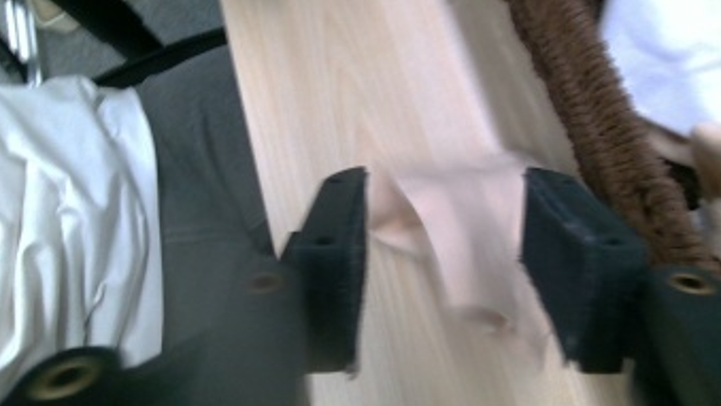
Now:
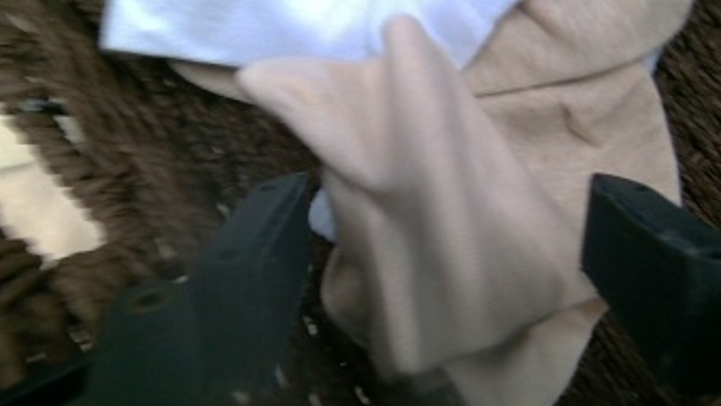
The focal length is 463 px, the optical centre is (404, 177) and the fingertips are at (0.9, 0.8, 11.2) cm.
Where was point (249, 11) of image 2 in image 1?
[671, 91]
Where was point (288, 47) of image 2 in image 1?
[691, 119]
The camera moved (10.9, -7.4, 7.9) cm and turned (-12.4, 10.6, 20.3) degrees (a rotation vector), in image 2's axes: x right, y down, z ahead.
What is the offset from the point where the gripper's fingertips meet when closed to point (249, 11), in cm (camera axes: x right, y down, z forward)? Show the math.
In image 1: (671, 91)
Lens distortion: small
With the camera's turn undone = (671, 91) rotated by (12.4, -10.6, -20.3) degrees = (523, -81)
Parallax in x = 523 - 249 = 274 px
Pixels from centre = 523 - 404 = 119 px
Depth = (focal length * move right - pixels from centre * move ahead) / parallax = (463 * 10.9 - 119 * 7.9) / 274 = (5046.7 - 940.1) / 274 = 4106.6 / 274 = 15.0 cm
Right of the camera = (x - centre x) * depth / focal length = (249 - 404) * 15.0 / 463 = -5.0 cm
Down from the camera = (y - centre y) * depth / focal length = (11 - 177) * 15.0 / 463 = -5.4 cm
From the fingertips = (right, down, depth) - fingertips = (-5.0, -5.4, 15.0) - (0.9, 0.8, 11.2) = (-5.9, -6.2, 3.8) cm
If I closed now, would that point be between the fingertips? no
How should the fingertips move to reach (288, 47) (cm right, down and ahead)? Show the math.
In image 1: (691, 119)
Lens distortion: small
With the camera's turn undone = (691, 119) rotated by (12.4, -10.6, -20.3) degrees = (547, -58)
Parallax in x = 547 - 288 = 259 px
Pixels from centre = 547 - 404 = 143 px
Depth = (focal length * move right - pixels from centre * move ahead) / parallax = (463 * 10.9 - 143 * 7.9) / 259 = (5046.7 - 1129.7) / 259 = 3917 / 259 = 15.1 cm
Right of the camera = (x - centre x) * depth / focal length = (288 - 404) * 15.1 / 463 = -3.8 cm
Down from the camera = (y - centre y) * depth / focal length = (47 - 177) * 15.1 / 463 = -4.2 cm
From the fingertips = (right, down, depth) - fingertips = (-3.8, -4.2, 15.1) - (0.9, 0.8, 11.2) = (-4.7, -5.0, 3.9) cm
If I closed now, would that point be between the fingertips? no
